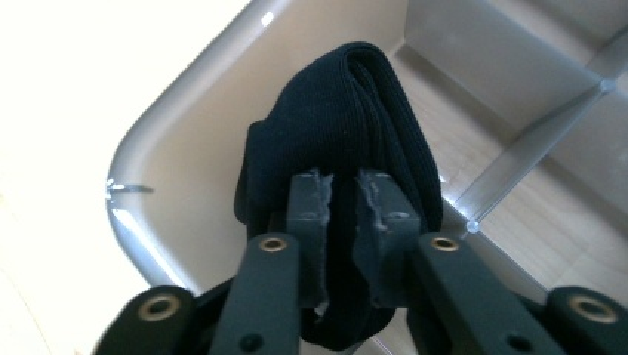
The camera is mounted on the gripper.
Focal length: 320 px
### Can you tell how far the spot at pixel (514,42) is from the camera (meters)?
0.106 meters

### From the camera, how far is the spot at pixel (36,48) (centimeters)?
19.2 centimeters

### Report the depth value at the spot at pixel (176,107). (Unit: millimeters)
82 millimeters

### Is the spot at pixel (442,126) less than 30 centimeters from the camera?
Yes

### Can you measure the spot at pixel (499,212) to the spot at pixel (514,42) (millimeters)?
71 millimeters

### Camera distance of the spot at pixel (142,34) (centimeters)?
18.3 centimeters

